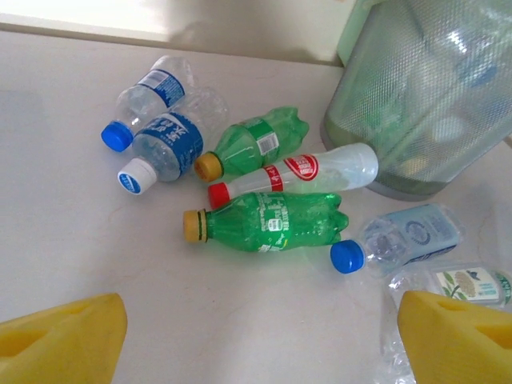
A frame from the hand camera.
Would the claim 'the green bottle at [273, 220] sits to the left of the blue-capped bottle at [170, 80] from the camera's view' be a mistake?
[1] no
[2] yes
2
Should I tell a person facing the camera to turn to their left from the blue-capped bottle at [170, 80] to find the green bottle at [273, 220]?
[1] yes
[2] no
1
